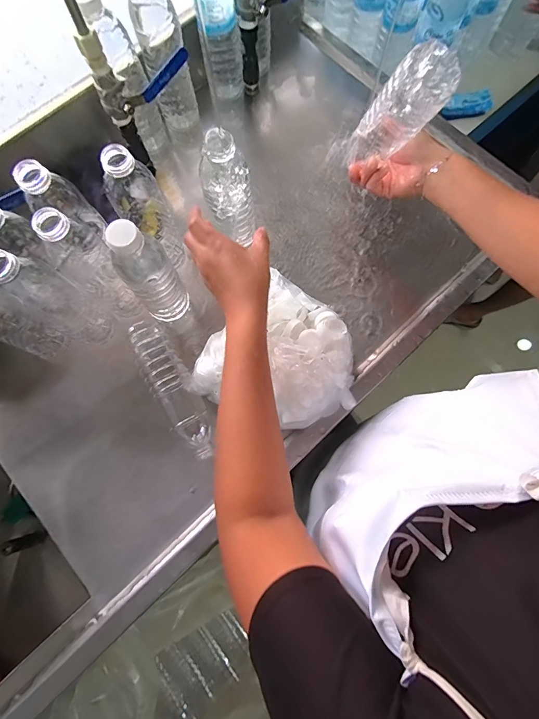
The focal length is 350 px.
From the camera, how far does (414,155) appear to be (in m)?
0.460

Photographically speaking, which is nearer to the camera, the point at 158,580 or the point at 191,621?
the point at 158,580

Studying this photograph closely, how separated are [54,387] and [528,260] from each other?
633mm

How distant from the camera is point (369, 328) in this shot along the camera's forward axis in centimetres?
54.2

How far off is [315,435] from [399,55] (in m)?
0.664

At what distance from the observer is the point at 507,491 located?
0.682ft

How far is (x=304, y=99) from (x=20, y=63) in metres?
0.543

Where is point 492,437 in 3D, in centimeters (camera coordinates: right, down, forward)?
(16.6, 5.8, 26.4)

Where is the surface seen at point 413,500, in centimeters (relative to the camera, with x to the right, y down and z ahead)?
(8.5, 8.3, 20.9)

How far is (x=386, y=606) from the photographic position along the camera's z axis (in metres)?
0.196

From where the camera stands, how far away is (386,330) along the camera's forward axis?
0.542 metres

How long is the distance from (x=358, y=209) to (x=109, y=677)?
98.7 cm

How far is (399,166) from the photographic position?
487 mm

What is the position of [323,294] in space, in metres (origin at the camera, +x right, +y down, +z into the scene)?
(0.086, -0.102, 0.558)

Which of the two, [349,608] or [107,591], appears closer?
[349,608]

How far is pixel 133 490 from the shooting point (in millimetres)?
502

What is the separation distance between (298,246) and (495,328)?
1188 millimetres

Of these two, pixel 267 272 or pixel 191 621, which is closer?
pixel 267 272

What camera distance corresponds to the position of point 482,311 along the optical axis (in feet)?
4.600

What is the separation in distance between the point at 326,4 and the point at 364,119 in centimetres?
42.3

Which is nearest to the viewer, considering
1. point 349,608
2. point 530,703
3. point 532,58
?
point 530,703

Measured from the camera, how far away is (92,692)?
0.665 m

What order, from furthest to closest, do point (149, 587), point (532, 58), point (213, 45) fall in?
point (532, 58)
point (213, 45)
point (149, 587)
